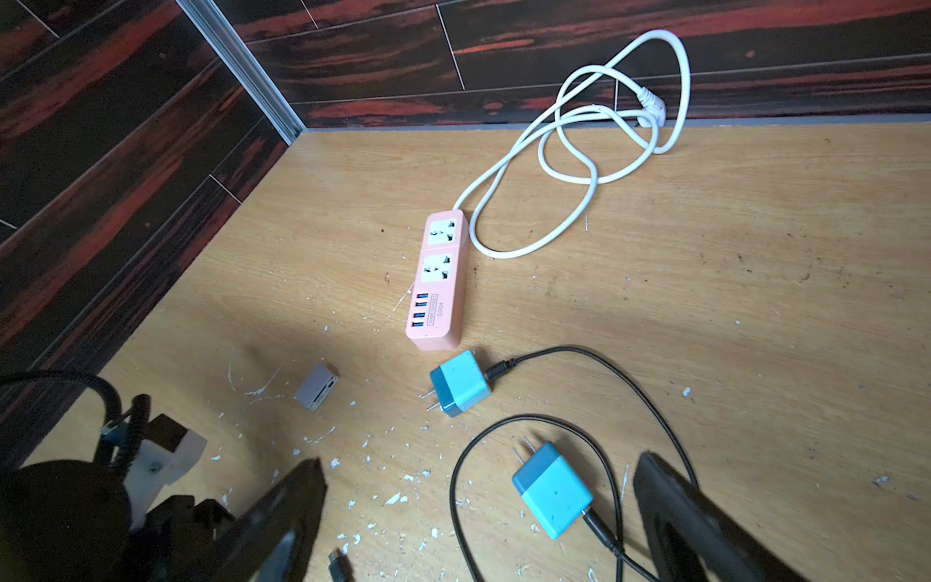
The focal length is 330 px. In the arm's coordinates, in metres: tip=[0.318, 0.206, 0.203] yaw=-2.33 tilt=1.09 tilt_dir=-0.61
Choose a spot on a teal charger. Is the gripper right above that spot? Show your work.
Teal charger: pixel (552, 497)
Where the gripper would land: (539, 508)
Error right in the image ~ 0.009 m
Error up in the image ~ 0.006 m
Image right, in the arm's axes = (cos(yaw), sin(yaw)) = (cos(-2.33), sin(-2.33)) = (-0.688, -0.725)
Image up, in the arm's axes = (-sin(yaw), cos(yaw)) = (0.725, -0.688)
Move = error right * image right + error up * image up = 0.009 * (-0.688, -0.725) + 0.006 * (0.725, -0.688) = (-0.002, -0.011) m
Goal = tip + move = (0.318, 0.206) + (-0.002, -0.011) = (0.316, 0.195) m
Length of the move = sqrt((-0.002)**2 + (-0.011)**2) = 0.011 m
Lined up (within 0.02 m)? 0.011 < 0.02, so yes
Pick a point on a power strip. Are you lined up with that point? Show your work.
Power strip: pixel (440, 282)
Where the gripper would land: (539, 508)
Error right in the image ~ -0.084 m
Error up in the image ~ 0.192 m
Image right, in the arm's axes = (cos(yaw), sin(yaw)) = (cos(-2.33), sin(-2.33)) = (-0.688, -0.725)
Image up, in the arm's axes = (-sin(yaw), cos(yaw)) = (0.725, -0.688)
Move = error right * image right + error up * image up = -0.084 * (-0.688, -0.725) + 0.192 * (0.725, -0.688) = (0.197, -0.071) m
Goal = tip + move = (0.318, 0.206) + (0.197, -0.071) = (0.515, 0.135) m
Length of the move = sqrt(0.197**2 + (-0.071)**2) = 0.209 m
Lined up (within 0.02 m)? 0.209 >= 0.02, so no
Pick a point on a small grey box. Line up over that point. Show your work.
Small grey box: pixel (316, 386)
Where the gripper would land: (539, 508)
Error right in the image ~ -0.231 m
Error up in the image ~ 0.106 m
Image right, in the arm's axes = (cos(yaw), sin(yaw)) = (cos(-2.33), sin(-2.33)) = (-0.688, -0.725)
Image up, in the arm's axes = (-sin(yaw), cos(yaw)) = (0.725, -0.688)
Move = error right * image right + error up * image up = -0.231 * (-0.688, -0.725) + 0.106 * (0.725, -0.688) = (0.236, 0.095) m
Goal = tip + move = (0.318, 0.206) + (0.236, 0.095) = (0.554, 0.301) m
Length of the move = sqrt(0.236**2 + 0.095**2) = 0.254 m
Lined up already (within 0.02 m)? 0.254 >= 0.02, so no
